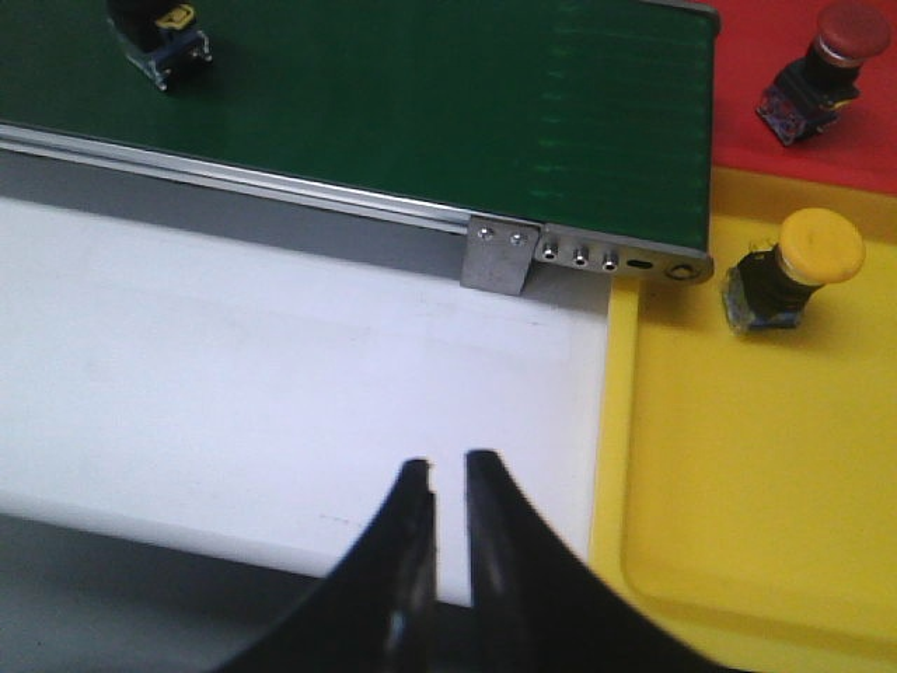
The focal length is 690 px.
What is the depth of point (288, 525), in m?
0.32
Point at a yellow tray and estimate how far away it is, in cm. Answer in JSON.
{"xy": [746, 504], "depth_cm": 33.5}
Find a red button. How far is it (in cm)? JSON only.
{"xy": [855, 28], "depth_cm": 36.1}
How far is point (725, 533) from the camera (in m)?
0.33
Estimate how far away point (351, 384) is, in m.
0.35
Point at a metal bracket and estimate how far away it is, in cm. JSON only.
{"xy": [499, 244], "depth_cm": 33.0}
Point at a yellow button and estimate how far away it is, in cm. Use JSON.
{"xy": [820, 244], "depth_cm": 31.0}
